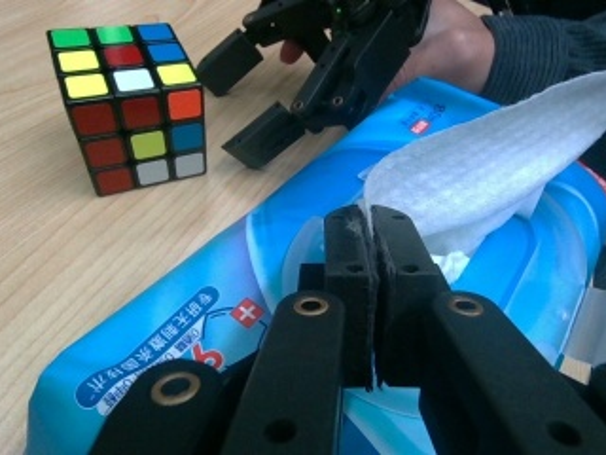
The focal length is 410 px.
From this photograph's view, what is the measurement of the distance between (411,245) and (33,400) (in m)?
0.093

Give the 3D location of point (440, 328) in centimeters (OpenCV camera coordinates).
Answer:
(2.3, 1.7, 6.6)

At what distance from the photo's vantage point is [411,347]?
0.256ft

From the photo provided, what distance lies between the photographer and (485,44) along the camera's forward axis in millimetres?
218

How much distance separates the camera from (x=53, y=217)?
0.199 meters

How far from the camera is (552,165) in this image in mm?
109

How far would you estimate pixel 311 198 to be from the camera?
14.0cm

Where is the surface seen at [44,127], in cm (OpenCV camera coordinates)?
(-14.2, -5.5, 23.4)

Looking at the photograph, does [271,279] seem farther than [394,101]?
No

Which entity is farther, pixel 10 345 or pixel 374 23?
pixel 374 23

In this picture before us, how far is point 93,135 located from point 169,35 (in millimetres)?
64

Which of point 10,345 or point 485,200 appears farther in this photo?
point 10,345

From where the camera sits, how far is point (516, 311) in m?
0.115

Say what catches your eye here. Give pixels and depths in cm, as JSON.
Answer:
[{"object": "white wipe", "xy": [510, 162], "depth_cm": 10.8}]

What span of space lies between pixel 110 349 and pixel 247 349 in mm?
33

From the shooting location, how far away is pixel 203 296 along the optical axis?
11.3cm

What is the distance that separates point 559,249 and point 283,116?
0.455 ft

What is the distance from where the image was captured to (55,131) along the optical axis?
233mm
